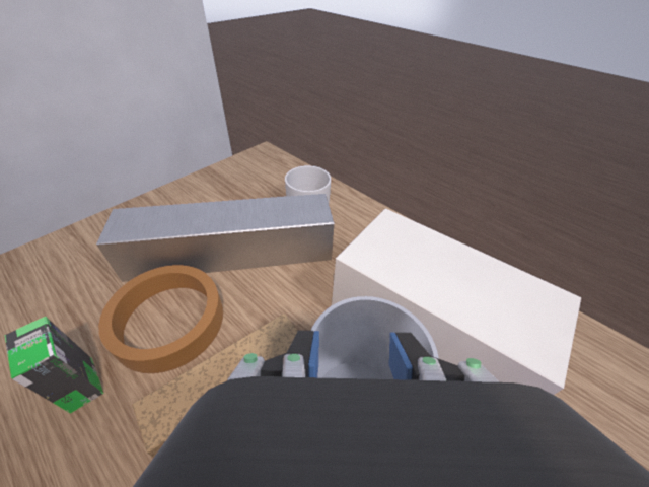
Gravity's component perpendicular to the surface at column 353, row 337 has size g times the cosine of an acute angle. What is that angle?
roughly 89°
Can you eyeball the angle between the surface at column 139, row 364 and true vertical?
roughly 2°
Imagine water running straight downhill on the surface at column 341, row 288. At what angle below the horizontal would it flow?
roughly 90°
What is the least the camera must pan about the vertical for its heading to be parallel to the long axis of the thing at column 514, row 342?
roughly 55°
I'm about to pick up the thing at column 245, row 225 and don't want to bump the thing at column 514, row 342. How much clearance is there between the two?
roughly 0.038 meters
